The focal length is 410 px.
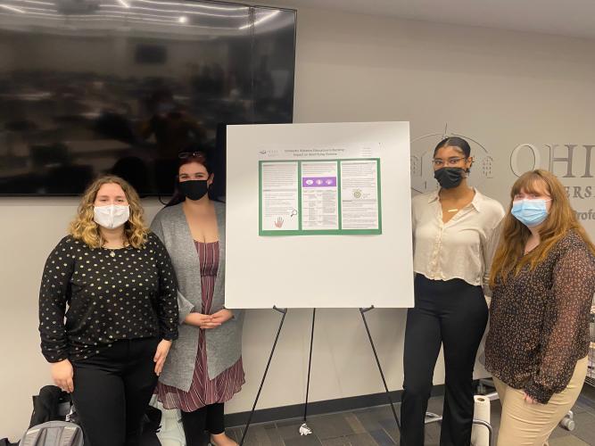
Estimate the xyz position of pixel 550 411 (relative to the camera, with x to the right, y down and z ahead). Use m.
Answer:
(1.00, 0.74, 1.62)

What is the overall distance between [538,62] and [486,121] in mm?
571

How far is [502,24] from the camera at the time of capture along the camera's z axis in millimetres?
2609

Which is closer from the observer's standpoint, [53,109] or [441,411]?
[53,109]

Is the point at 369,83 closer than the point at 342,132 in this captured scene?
No

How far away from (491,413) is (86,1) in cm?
332

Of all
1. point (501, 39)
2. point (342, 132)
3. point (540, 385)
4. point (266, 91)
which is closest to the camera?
point (540, 385)

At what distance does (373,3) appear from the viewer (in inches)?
90.5

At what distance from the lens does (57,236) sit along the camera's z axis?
219 centimetres

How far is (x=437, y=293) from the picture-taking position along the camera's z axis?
78.3 inches

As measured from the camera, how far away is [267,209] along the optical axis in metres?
1.88

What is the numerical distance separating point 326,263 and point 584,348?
3.52ft

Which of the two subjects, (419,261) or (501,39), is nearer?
(419,261)

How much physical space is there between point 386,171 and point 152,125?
1215 millimetres

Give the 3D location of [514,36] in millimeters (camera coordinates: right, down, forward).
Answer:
(1439, -1241, 2730)

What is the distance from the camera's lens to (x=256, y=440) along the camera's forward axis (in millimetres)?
2426

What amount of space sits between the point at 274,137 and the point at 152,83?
723 mm

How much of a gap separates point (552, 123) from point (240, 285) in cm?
252

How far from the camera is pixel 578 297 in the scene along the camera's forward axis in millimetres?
1514

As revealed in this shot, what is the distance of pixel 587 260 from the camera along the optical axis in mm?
1554

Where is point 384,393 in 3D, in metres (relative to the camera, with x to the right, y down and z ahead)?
(0.60, 1.16, 2.80)

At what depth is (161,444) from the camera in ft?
6.53

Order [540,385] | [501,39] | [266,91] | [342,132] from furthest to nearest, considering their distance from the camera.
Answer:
1. [501,39]
2. [266,91]
3. [342,132]
4. [540,385]
